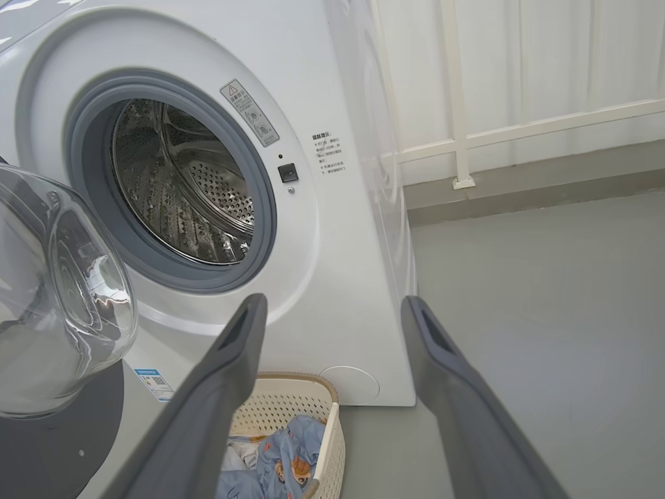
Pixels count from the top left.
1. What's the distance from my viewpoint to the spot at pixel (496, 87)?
103.0 centimetres.
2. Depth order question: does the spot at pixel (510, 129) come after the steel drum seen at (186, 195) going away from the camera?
Yes.
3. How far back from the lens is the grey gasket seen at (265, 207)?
44.1 centimetres.
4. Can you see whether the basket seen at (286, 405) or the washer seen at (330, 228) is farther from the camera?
The basket.
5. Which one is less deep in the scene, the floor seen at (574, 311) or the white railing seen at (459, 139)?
The floor.
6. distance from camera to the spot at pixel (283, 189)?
42.8 centimetres.
